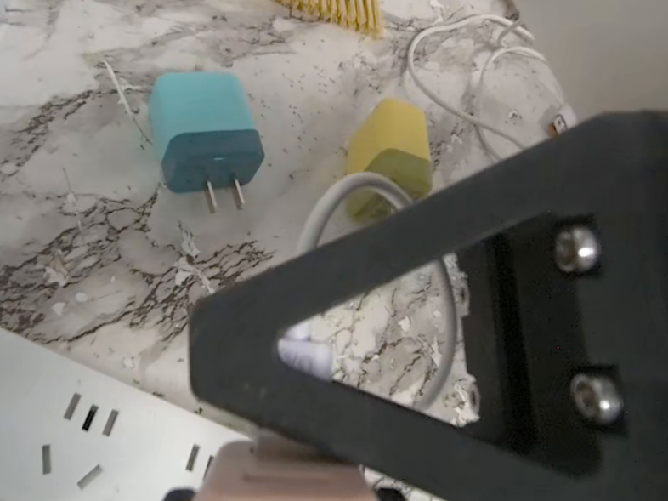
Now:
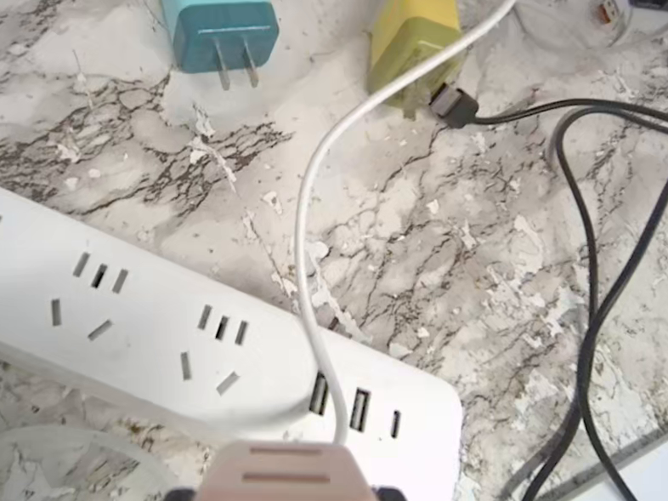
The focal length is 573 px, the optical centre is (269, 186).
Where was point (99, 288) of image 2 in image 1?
[89, 431]
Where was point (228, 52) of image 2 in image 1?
[215, 176]
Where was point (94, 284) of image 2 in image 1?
[85, 427]
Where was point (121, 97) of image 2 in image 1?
[110, 217]
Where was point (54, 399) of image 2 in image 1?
out of view
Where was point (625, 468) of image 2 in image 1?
out of view
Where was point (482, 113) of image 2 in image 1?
hidden
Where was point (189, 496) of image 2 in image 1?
on the gripper
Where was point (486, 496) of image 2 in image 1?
out of view
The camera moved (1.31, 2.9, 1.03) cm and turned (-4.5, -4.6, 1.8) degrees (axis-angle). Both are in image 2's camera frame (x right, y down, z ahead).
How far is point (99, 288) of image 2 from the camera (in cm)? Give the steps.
In image 1: (89, 431)
Lens distortion: small, but non-square pixels can throw off triangulation
Depth by eye ≈ 17.7 cm
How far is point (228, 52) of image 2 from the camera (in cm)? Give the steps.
In image 1: (215, 176)
Lens distortion: small, but non-square pixels can throw off triangulation
Depth by eye ≈ 24.5 cm
